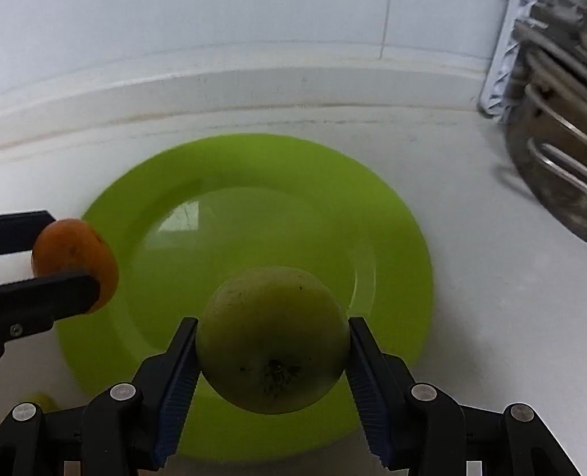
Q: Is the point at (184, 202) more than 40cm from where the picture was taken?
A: no
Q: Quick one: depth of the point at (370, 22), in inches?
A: 10.9
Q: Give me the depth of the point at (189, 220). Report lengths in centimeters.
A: 22.4
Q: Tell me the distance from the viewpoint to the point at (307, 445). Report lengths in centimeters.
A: 13.2
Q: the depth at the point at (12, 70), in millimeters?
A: 241
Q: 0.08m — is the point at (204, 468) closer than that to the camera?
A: no
